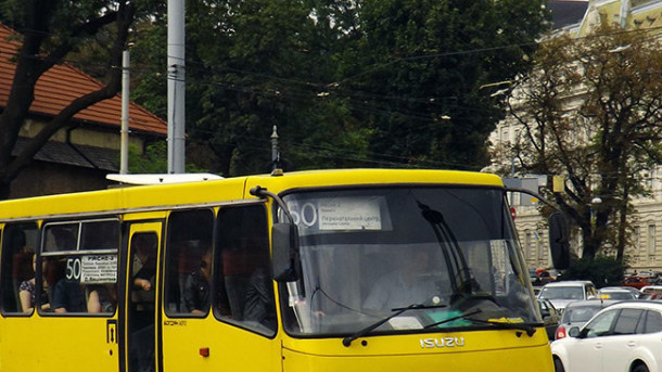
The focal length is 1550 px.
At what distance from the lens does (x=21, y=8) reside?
41.9m

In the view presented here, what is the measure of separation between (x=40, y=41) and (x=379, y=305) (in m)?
34.9

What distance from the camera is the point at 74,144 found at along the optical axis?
56677 millimetres

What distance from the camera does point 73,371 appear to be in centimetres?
1272

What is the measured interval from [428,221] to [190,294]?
1936 mm

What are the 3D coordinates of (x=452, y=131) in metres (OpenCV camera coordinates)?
(4.87, -2.18, 62.43)

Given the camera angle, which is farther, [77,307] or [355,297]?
[77,307]

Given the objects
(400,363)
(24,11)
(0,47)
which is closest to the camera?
(400,363)

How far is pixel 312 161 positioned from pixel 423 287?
5661cm

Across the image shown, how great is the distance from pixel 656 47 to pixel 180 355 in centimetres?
5933

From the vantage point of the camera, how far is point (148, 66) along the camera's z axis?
51109mm

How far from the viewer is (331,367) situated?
9.87 metres

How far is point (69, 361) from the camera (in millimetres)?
12778

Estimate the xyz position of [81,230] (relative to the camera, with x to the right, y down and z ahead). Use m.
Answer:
(-2.10, 0.37, 12.95)

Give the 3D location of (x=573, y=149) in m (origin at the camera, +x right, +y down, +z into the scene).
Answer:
(10.80, -1.64, 69.32)

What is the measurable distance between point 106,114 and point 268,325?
157ft

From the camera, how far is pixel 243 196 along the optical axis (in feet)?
35.8

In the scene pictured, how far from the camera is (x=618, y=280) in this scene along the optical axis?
225ft

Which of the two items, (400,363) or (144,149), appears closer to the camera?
(400,363)

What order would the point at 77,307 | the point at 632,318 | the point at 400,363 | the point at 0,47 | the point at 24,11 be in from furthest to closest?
1. the point at 0,47
2. the point at 24,11
3. the point at 632,318
4. the point at 77,307
5. the point at 400,363

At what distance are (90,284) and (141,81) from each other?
54894 millimetres

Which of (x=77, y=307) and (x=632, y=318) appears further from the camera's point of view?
(x=632, y=318)

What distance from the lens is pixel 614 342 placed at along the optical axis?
70.5 feet
